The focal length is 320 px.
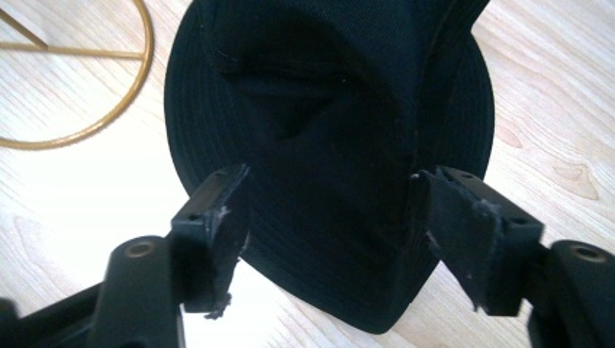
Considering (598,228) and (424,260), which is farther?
(598,228)

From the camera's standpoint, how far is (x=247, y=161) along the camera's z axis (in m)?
0.22

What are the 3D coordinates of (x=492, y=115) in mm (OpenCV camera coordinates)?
(145, -46, 246)

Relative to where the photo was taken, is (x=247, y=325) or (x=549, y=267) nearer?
(x=549, y=267)

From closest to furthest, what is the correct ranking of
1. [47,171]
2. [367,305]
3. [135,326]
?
[135,326], [367,305], [47,171]

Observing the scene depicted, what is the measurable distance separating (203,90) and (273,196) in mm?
92

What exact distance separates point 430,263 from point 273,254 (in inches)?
4.19

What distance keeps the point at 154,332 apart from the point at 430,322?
8.41 inches

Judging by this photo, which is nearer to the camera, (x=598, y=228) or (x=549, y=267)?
(x=549, y=267)

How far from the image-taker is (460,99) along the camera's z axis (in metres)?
0.24

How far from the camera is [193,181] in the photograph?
0.22m

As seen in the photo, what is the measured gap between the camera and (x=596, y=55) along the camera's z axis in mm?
262

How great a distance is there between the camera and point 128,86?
24.3 centimetres

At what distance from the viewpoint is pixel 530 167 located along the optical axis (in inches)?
9.44

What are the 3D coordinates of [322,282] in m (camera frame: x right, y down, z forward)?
(0.010, 0.072, 0.208)

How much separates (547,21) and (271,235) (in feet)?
0.95

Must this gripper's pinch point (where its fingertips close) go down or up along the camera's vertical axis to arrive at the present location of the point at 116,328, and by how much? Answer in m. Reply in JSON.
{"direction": "down", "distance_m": 0.017}

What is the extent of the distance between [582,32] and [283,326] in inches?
13.33

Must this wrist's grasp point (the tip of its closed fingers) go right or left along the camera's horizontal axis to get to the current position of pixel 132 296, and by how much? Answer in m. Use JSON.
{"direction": "left", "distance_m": 0.039}

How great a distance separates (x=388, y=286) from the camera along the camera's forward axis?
20.4cm

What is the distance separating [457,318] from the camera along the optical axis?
216 mm

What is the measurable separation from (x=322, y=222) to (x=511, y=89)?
0.19 metres

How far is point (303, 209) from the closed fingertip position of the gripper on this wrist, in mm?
101

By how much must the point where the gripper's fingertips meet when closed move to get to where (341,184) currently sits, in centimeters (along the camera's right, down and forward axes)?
(1.3, 0.1, 8.8)

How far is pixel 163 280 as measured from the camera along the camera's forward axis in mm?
58

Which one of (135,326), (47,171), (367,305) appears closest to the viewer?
(135,326)

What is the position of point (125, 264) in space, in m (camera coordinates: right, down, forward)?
(-0.036, 0.018, 0.062)
